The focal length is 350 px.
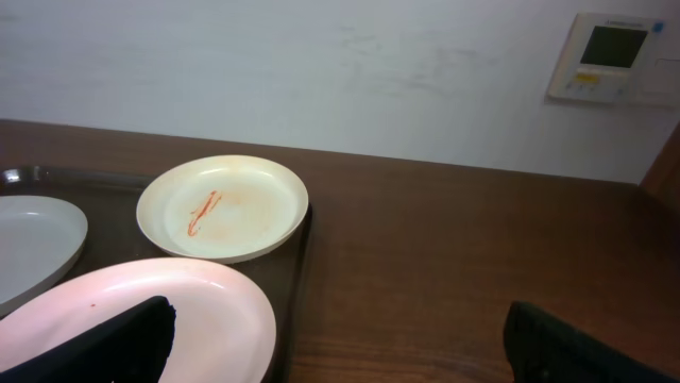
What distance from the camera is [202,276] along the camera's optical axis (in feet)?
1.011

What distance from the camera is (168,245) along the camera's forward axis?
1.130 ft

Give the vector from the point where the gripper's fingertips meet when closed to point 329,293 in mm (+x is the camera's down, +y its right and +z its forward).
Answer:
(63, -7, 234)

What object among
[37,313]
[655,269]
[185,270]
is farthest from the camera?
[655,269]

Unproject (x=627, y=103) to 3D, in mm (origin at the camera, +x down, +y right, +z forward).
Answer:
(-141, 473, 555)

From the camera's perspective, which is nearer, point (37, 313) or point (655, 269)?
point (37, 313)

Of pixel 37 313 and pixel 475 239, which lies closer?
pixel 37 313

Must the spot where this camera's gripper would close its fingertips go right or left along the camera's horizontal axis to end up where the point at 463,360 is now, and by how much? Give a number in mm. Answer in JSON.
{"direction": "right", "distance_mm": 104}

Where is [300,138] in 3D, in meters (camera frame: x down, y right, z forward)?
(-0.091, -0.065, 0.613)

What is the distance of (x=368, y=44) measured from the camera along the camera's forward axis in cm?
52.8

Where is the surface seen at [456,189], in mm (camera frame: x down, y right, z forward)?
(-1, 189, 544)

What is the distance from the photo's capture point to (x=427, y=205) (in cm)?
49.1

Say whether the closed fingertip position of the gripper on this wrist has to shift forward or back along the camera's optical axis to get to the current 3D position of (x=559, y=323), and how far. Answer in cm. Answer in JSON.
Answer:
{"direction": "back", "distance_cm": 1.9}

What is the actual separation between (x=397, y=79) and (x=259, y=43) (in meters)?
0.224

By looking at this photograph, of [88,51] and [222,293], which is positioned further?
[88,51]

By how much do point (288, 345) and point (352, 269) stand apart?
110 millimetres

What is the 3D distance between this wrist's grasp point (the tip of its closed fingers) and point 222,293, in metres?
0.235

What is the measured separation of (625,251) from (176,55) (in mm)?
703

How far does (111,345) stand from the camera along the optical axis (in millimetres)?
70

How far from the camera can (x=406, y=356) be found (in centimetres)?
27.7

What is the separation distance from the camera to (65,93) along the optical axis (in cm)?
59.2

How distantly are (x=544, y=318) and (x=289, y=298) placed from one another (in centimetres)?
26.4

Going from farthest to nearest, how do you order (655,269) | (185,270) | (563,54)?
(563,54), (655,269), (185,270)

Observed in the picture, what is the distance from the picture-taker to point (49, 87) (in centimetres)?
58.9

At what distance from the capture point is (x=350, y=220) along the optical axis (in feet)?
1.440

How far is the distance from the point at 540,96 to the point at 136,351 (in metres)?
0.637

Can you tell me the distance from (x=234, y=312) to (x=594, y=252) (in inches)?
17.09
